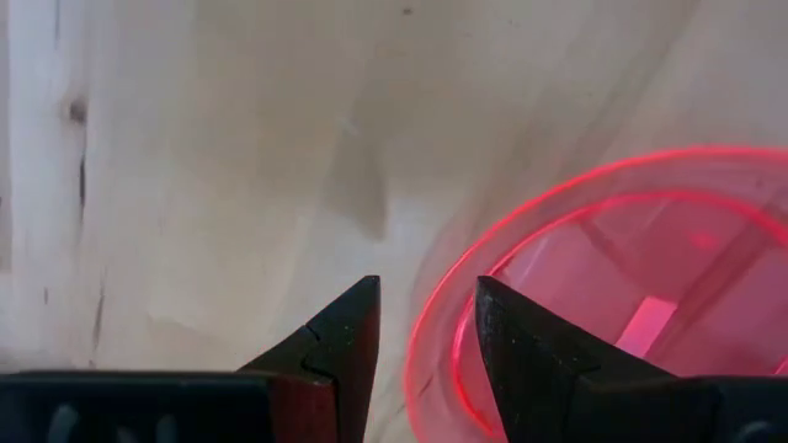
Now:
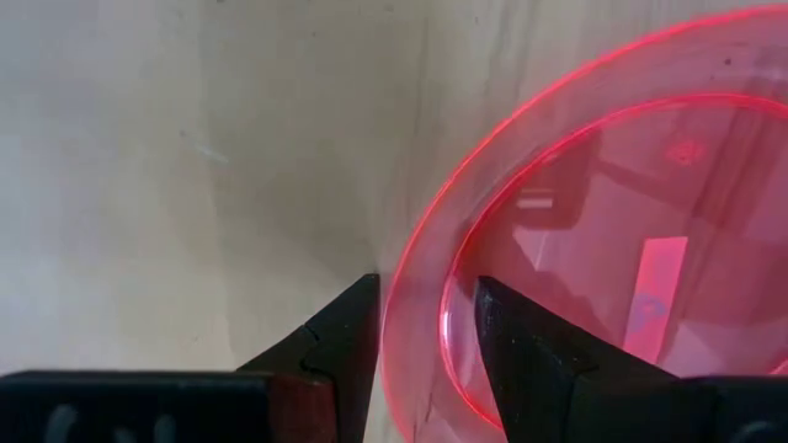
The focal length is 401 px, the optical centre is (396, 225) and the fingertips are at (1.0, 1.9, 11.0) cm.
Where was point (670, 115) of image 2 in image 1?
[701, 208]
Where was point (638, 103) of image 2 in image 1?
[681, 192]
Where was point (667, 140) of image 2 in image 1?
[692, 226]
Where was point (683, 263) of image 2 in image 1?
[669, 325]
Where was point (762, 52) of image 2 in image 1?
[780, 187]
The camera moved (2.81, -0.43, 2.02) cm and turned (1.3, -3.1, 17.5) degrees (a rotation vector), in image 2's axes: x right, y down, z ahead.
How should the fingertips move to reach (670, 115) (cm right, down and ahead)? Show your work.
In image 1: (701, 208)
Lens distortion: small
With the camera's turn undone = (701, 208) rotated by (-1.3, 3.1, -17.5) degrees = (716, 119)
Shift in x = 716 - 670 = 46 px
Pixels from centre = 716 - 396 = 320 px
Depth = (focal length * move right - pixels from centre * move ahead) / shift = (401 * 2.81 - 320 * 2.02) / 46 = (1126.81 - 646.4) / 46 = 480.41 / 46 = 10.4 cm
Right of the camera = (x - centre x) * depth / focal length = (670 - 396) * 10.4 / 401 = 7.1 cm
Down from the camera = (y - centre y) * depth / focal length = (115 - 225) * 10.4 / 401 = -2.9 cm
Offset = (right, down, depth) - fingertips = (7.1, -2.9, 10.4) - (1.0, 1.9, 11.0) = (6.1, -4.8, -0.6) cm
Between the fingers? no
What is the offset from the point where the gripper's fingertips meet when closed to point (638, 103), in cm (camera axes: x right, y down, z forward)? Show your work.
In image 1: (681, 192)
Lens distortion: small
With the camera's turn undone = (681, 192) rotated by (-1.3, 3.1, -17.5) degrees = (690, 109)
Shift in x = 690 - 638 = 52 px
Pixels from centre = 690 - 396 = 294 px
Depth = (focal length * move right - pixels from centre * move ahead) / shift = (401 * 2.81 - 294 * 2.02) / 52 = (1126.81 - 593.88) / 52 = 532.93 / 52 = 10.2 cm
Right of the camera = (x - centre x) * depth / focal length = (638 - 396) * 10.2 / 401 = 6.2 cm
Down from the camera = (y - centre y) * depth / focal length = (103 - 225) * 10.2 / 401 = -3.1 cm
Offset = (right, down, depth) - fingertips = (6.2, -3.1, 10.2) - (1.0, 1.9, 11.0) = (5.2, -5.0, -0.8) cm
Between the fingers? no
